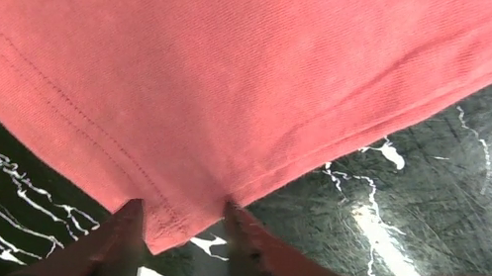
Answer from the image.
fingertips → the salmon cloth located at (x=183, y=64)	6cm
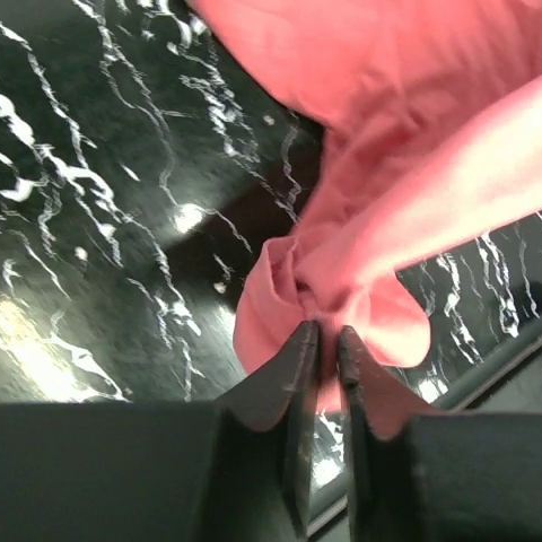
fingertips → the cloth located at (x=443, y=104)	23cm
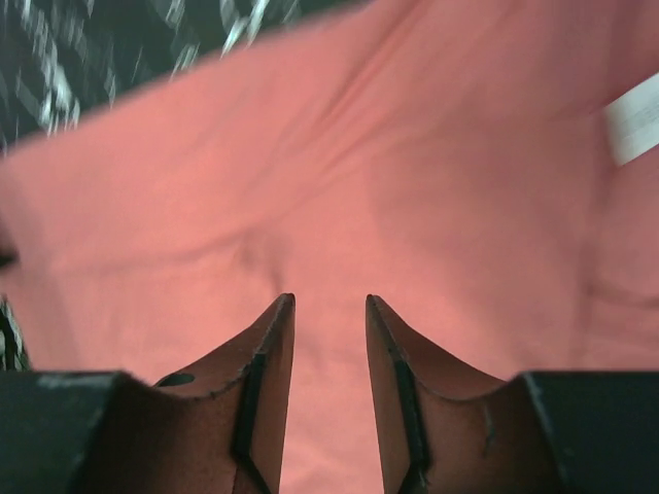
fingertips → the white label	16cm
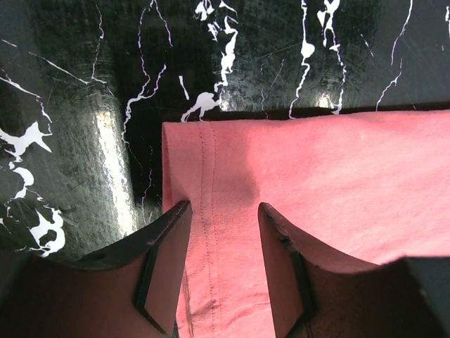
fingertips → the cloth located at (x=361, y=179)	9cm
